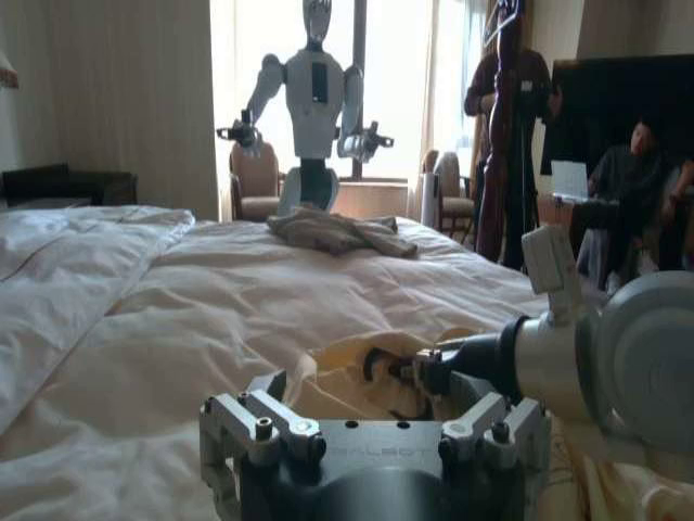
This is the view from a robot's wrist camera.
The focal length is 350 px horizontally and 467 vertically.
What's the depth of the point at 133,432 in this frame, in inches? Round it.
In camera coordinates, the point at 133,432 has a depth of 17in.

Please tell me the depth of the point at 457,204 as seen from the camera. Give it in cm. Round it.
The depth of the point at 457,204 is 409cm.

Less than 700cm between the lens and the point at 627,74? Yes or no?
yes

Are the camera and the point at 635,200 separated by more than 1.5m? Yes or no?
yes

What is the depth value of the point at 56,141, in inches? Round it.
Seen from the camera, the point at 56,141 lies at a depth of 107in.

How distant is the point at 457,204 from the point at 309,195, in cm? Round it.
As the crow flies, the point at 309,195 to the point at 457,204 is 270cm.

